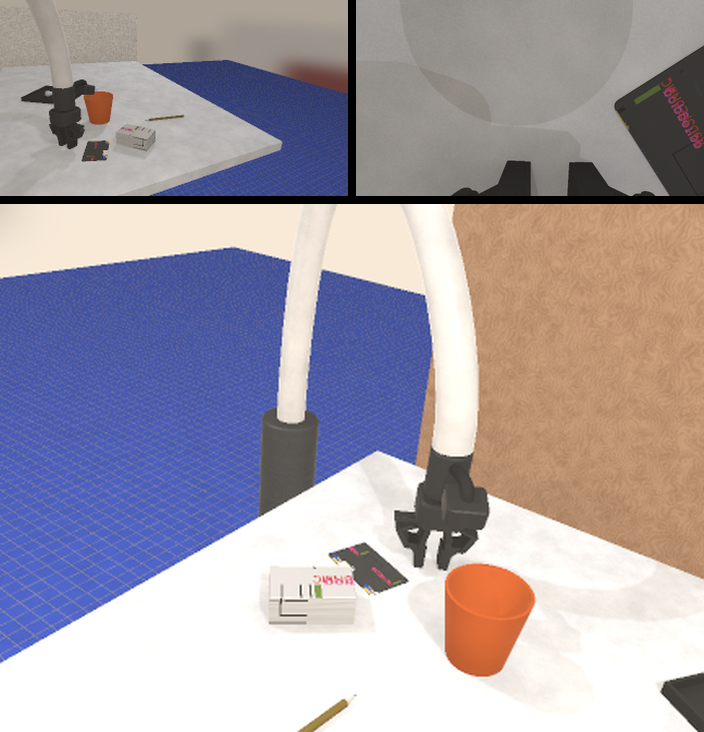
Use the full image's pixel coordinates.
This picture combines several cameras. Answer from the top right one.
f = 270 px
1. closer one? the spot at x=397, y=4 / the spot at x=602, y=175
The nearer one is the spot at x=397, y=4.
2. Depth of the spot at x=654, y=183 from the viewer?
Roughly 12.5 cm from the viewpoint.
3. How far are the spot at x=397, y=4 and the spot at x=654, y=183 from each other?
Looks like 13.3 cm.
4. Depth reading at the spot at x=527, y=158?
It's about 12.1 cm away.
5. distance from camera to the spot at x=595, y=0?
About 10.3 cm from the camera.
